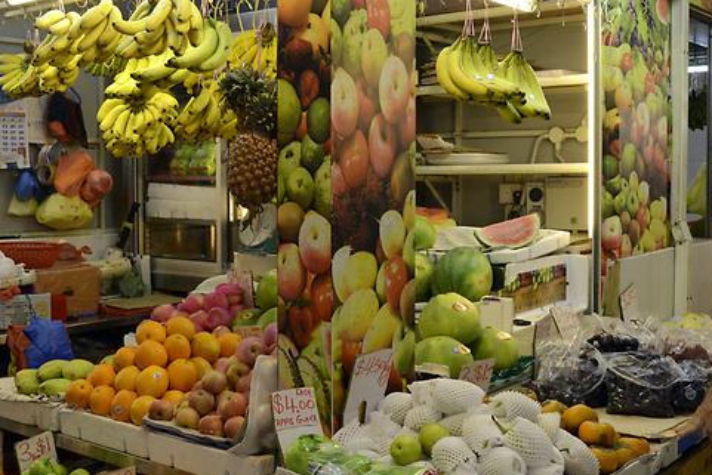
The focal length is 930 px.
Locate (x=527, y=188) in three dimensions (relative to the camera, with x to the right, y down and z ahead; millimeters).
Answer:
(957, -272, 5164)

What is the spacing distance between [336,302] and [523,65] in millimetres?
1800

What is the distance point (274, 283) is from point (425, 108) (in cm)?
227

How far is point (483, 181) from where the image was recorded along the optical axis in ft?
18.1

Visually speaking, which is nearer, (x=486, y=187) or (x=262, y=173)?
(x=262, y=173)

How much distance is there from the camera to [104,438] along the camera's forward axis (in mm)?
3201

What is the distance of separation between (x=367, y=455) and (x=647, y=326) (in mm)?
1886

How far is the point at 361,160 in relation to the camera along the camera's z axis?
8.77 feet

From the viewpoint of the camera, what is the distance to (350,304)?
8.75 feet

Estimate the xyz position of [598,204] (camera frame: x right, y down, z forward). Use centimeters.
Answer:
(115, -15, 438)

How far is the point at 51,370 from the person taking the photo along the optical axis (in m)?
3.64

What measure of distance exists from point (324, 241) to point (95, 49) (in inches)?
64.9

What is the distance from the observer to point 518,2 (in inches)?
176

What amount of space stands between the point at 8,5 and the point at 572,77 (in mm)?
3247

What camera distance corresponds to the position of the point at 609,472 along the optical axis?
2.49m

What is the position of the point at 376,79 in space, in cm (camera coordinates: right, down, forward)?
(6, -46, 271)

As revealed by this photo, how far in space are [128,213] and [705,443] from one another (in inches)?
180

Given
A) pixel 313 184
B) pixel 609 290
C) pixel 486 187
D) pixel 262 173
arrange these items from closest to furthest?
pixel 313 184 → pixel 262 173 → pixel 609 290 → pixel 486 187

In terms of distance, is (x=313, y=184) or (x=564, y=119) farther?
(x=564, y=119)

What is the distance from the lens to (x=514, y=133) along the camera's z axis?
17.2 ft

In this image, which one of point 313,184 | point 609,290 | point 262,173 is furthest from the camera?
point 609,290

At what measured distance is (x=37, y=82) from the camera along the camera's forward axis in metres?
4.07

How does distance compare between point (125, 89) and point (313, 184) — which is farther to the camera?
point (125, 89)
